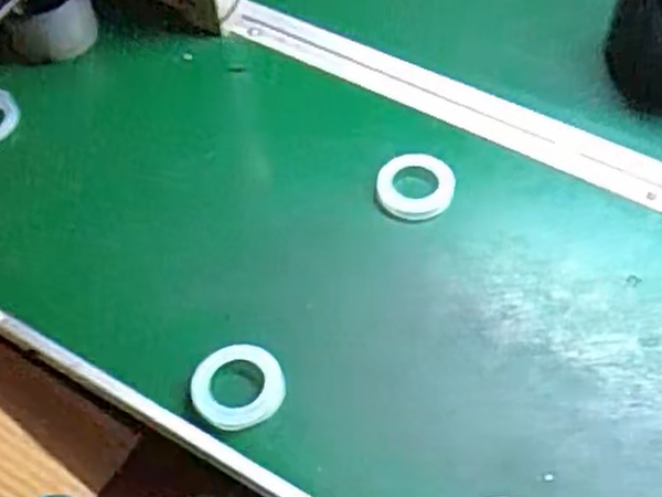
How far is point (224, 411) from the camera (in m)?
0.538
